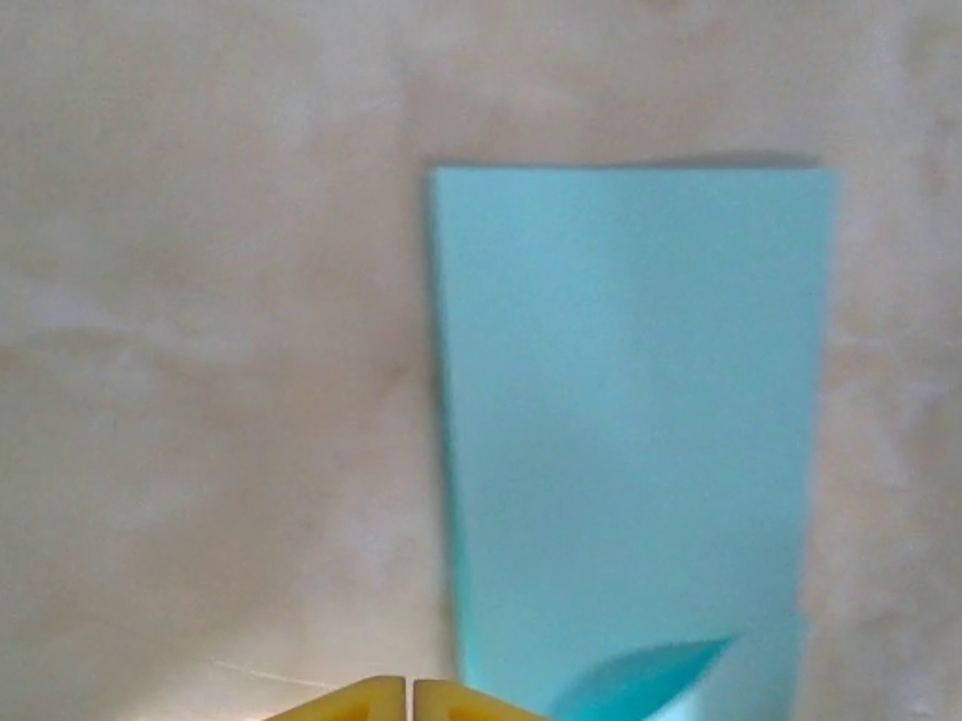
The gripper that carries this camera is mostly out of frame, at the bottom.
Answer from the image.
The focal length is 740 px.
With respect to the gripper tips, the lateral displacement of the paper at (632, 312) is 39 mm right.
The paper at (632, 312) appears at a camera distance of 132 mm.
On the wrist cam picture, the paper at (632, 312) is away from where the fingers aim, vertically, by 35 mm up.
